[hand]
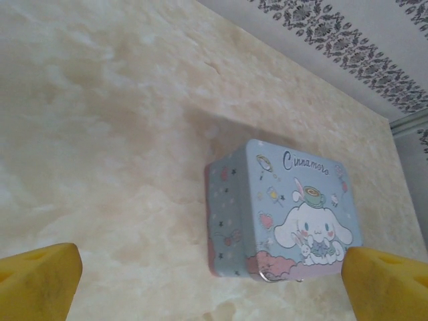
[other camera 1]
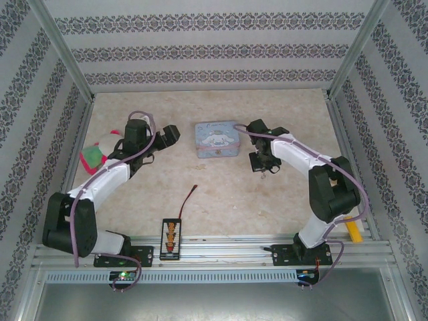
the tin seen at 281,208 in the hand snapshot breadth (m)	0.128
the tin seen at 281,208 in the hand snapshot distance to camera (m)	0.248
